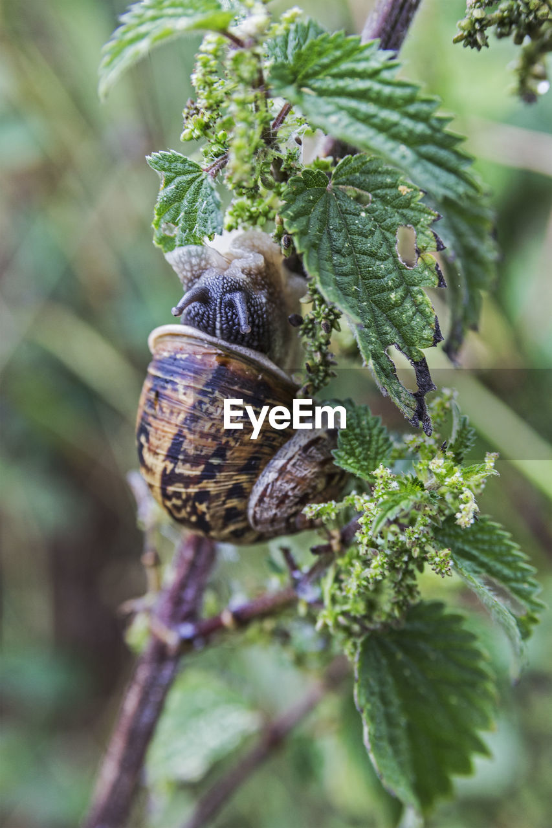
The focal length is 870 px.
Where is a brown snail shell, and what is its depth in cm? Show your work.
Location: (198, 432)
Opposite edges: (195, 328), (215, 538)
Span in the image = √((215 − 195)² + (538 − 328)²) = 211 px
Actual span ≈ 3.2 cm
Depth = focal length × actual span / span in the image = 870 × 3.2 / 211 = 13.2 cm
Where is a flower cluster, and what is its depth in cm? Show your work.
Location: (399, 526)
Opposite edges: (335, 632), (464, 419)
Span in the image = √((464 − 335)² + (632 − 419)²) = 249 px
Actual span ≈ 3.3 cm
Depth = focal length × actual span / span in the image = 870 × 3.3 / 249 = 11.5 cm
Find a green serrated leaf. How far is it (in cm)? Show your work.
Location: (402, 139)
Opposite edges: (306, 23), (488, 284)
Span in the image = √((488 − 306)² + (284 − 23)²) = 318 px
Actual span ≈ 3.9 cm
Depth = focal length × actual span / span in the image = 870 × 3.9 / 318 = 10.7 cm
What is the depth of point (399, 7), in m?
0.122
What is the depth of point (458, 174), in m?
0.108
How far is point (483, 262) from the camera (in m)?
0.137
